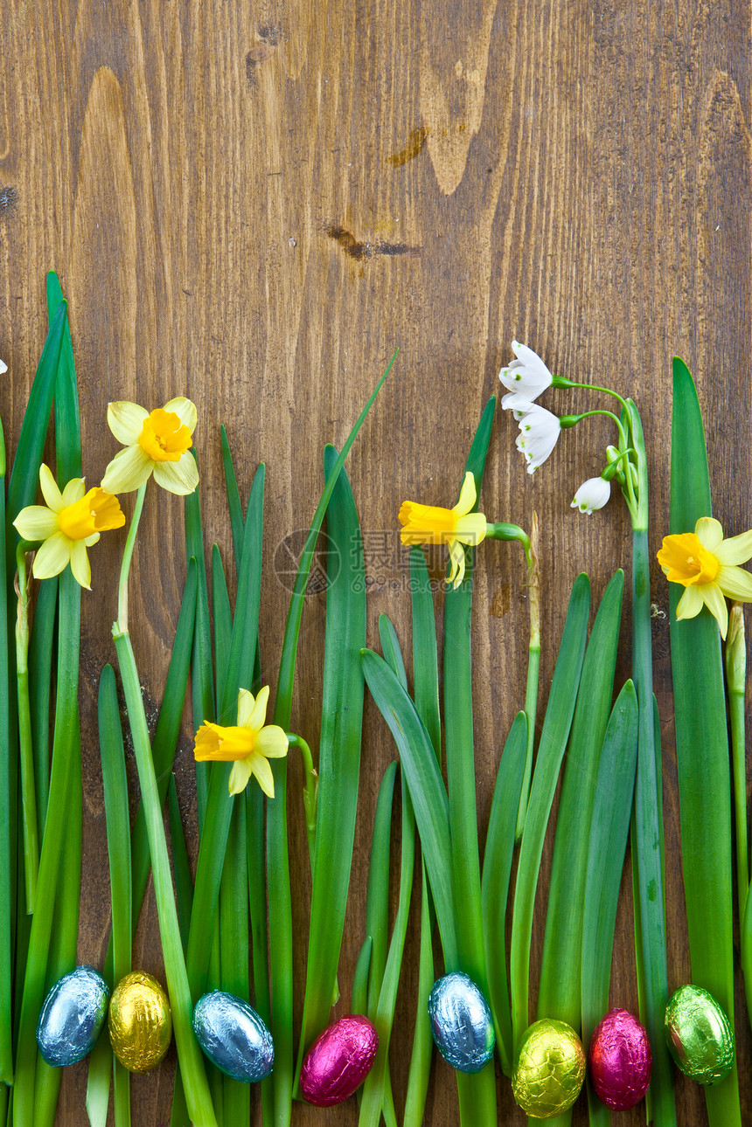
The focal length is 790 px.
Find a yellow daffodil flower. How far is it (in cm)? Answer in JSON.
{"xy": [68, 525], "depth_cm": 25.4}
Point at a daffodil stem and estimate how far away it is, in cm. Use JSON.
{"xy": [26, 733], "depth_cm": 26.2}
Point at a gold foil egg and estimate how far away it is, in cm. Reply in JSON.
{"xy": [140, 1022], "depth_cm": 24.0}
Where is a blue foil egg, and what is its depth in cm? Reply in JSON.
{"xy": [461, 1022], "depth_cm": 23.4}
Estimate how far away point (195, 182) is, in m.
0.277
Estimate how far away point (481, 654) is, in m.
0.270
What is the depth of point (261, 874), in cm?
26.1
